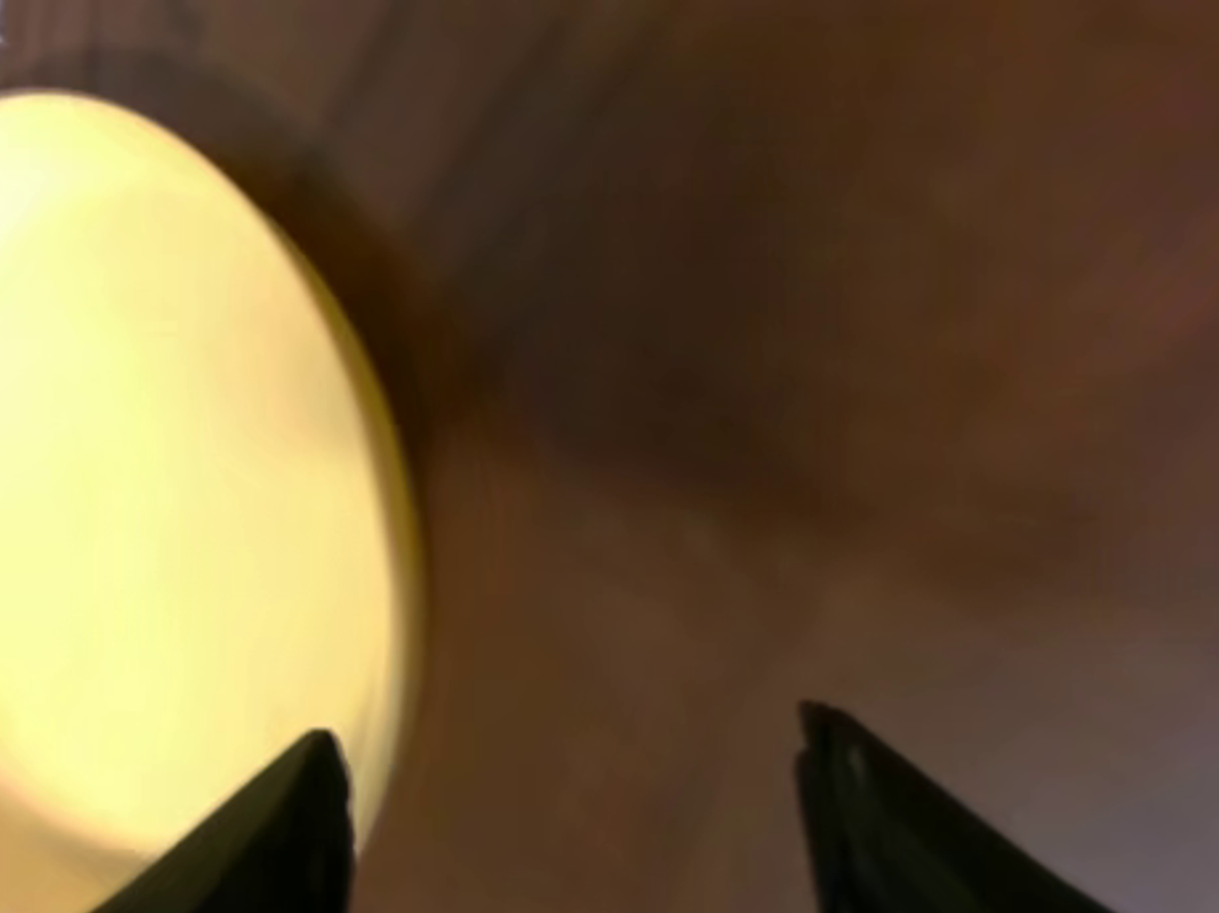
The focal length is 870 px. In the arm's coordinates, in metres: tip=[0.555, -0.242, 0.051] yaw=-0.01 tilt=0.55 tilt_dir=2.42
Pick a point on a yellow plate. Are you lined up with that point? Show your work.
Yellow plate: at (110, 505)
Going straight down, the gripper lands at: (687, 660)
Error right in the picture ≈ -0.134 m
Error up in the picture ≈ 0.019 m
Picture right, in the arm's axes = (cos(yaw), sin(yaw)) = (cos(-0.01), sin(-0.01)) = (1.000, -0.010)
Picture up, in the arm's axes = (-sin(yaw), cos(yaw)) = (0.010, 1.000)
Move = error right · picture right + error up · picture up = -0.134 · (1.000, -0.010) + 0.019 · (0.010, 1.000) = (-0.134, 0.020) m
New position = tip + move = (0.555, -0.242) + (-0.134, 0.020) = (0.421, -0.222) m
Length of the move = √((-0.134)² + 0.020²) = 0.135 m
Lined up (within 0.02 m)? 0.135 ≥ 0.02, so no
